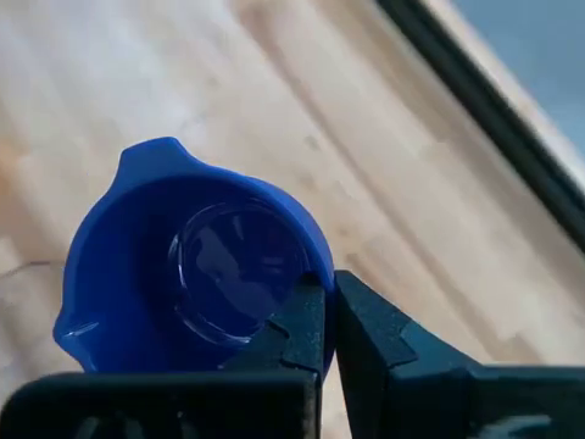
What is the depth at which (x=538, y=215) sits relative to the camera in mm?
289

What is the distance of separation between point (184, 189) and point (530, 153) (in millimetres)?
262

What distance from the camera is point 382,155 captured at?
305 millimetres

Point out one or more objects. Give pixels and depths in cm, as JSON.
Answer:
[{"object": "cup", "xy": [193, 289], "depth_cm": 14.7}]

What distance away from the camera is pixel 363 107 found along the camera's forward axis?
0.310 metres

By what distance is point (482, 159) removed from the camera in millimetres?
297

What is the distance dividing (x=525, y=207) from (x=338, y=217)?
13.8 cm

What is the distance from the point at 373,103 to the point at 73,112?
25.1 centimetres

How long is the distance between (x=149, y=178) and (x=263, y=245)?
5.0 centimetres

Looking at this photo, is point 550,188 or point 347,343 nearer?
point 347,343

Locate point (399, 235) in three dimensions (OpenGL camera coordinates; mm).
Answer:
(80, -12, -299)

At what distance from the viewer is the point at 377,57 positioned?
1.025 feet

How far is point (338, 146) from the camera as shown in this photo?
31.0 cm

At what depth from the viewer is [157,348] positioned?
0.131 metres

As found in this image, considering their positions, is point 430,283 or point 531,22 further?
point 531,22

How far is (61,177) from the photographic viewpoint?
331 mm

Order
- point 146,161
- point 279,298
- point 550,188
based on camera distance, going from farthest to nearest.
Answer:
point 550,188, point 279,298, point 146,161

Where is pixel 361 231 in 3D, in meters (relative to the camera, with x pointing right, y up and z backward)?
(0.052, -0.009, -0.302)
